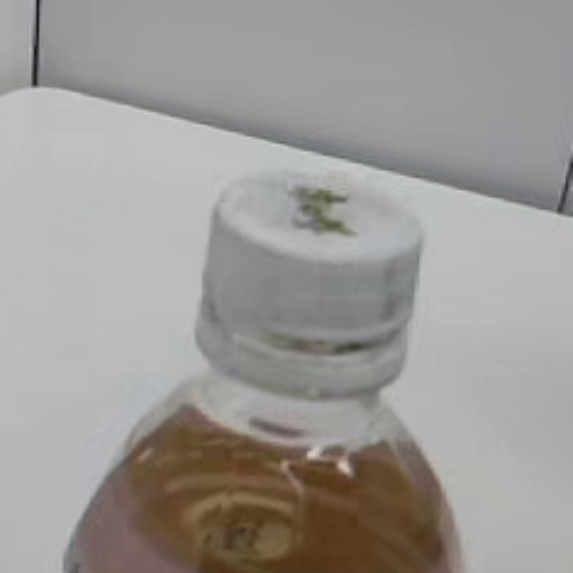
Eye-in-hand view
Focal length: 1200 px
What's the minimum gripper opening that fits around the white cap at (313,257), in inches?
1.1 in
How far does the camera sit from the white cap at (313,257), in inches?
5.9 in
